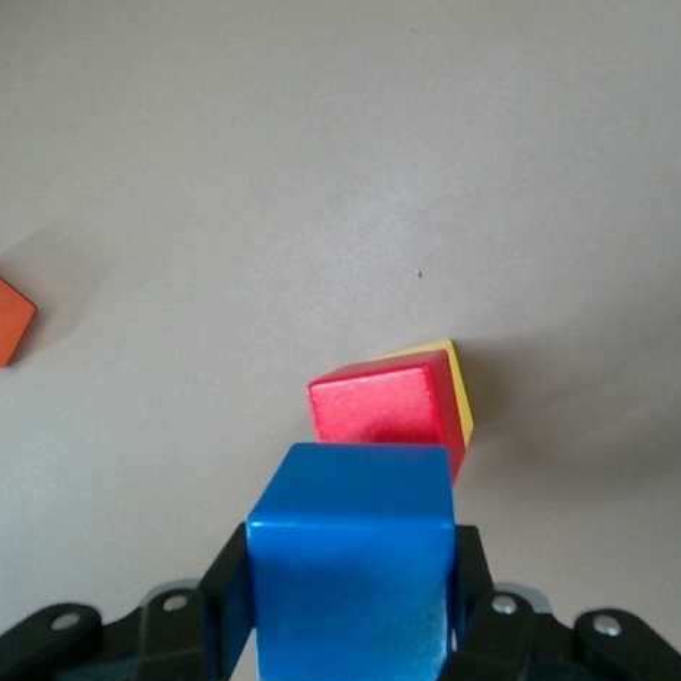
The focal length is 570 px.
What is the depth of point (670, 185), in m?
0.268
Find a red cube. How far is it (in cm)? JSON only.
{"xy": [396, 399], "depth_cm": 19.4}
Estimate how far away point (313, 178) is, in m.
0.307
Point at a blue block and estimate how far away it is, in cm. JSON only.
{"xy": [351, 530], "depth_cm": 13.4}
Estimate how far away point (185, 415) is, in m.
0.340
